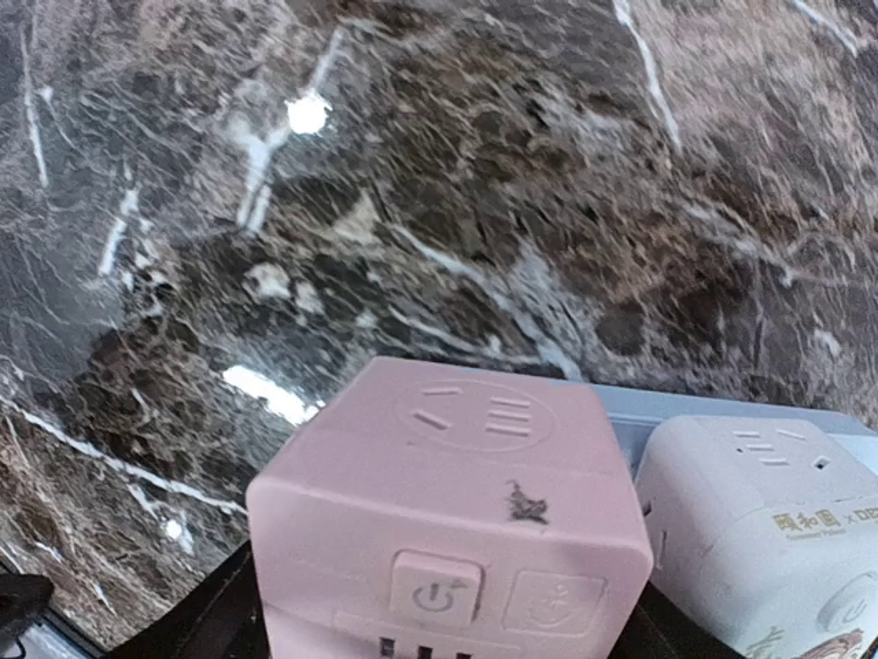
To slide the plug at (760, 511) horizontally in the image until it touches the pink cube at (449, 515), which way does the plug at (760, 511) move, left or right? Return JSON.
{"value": "left"}
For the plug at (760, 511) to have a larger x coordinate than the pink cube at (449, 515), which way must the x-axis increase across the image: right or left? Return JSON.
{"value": "right"}
